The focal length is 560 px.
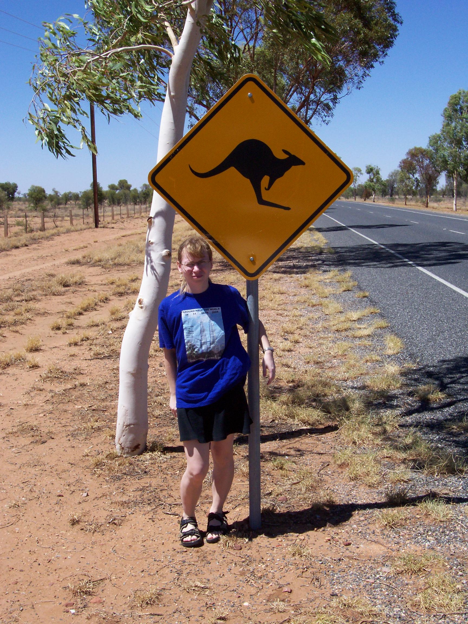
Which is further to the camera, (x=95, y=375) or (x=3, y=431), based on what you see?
(x=95, y=375)

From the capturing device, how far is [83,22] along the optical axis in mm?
4926

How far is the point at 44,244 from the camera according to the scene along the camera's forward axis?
1168 inches

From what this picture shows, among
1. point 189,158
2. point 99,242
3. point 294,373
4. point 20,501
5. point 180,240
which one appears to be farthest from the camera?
point 99,242

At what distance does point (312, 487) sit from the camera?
367 centimetres

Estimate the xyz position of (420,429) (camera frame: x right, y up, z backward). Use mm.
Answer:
(1497, -943, -4535)

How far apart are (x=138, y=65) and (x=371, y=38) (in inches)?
552

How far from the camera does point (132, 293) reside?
520 inches

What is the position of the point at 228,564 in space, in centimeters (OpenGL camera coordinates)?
(-3, -130, -290)

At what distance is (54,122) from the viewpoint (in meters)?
4.61

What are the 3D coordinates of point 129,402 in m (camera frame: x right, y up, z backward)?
(-0.81, -0.70, -4.37)

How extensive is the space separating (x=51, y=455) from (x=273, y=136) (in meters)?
3.06

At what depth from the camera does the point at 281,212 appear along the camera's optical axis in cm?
287

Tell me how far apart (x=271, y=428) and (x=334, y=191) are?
256 centimetres

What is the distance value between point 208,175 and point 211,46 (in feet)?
10.5

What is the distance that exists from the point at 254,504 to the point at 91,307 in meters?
8.95

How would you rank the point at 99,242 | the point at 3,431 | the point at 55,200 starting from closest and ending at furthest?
the point at 3,431 < the point at 99,242 < the point at 55,200

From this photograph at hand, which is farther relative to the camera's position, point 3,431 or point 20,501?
point 3,431

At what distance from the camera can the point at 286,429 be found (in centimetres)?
478

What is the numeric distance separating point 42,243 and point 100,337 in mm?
22907

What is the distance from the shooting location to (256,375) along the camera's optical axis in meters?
3.09

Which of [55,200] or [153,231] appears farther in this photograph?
[55,200]

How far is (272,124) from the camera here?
9.29 ft
